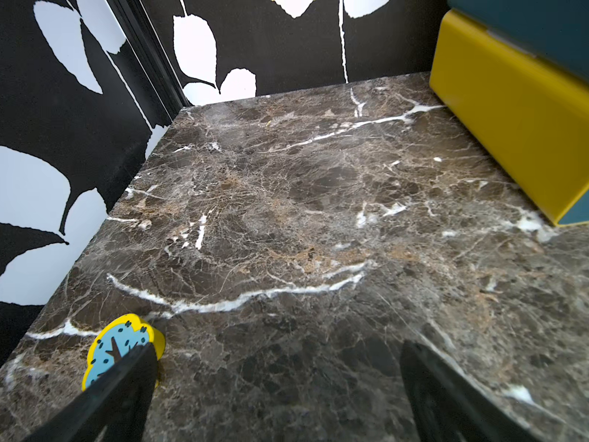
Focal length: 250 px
Operator: Kindly provide the distance between point (284, 21) and point (223, 198). I need it in inches. Round it. Number only.
Robot: 10
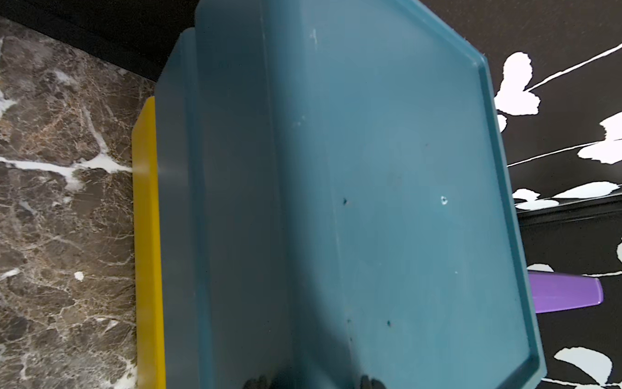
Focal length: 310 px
Operator: Kindly provide the distance between point (383, 272) and point (365, 34). I need it in inches. Round it. Number only.
Robot: 4
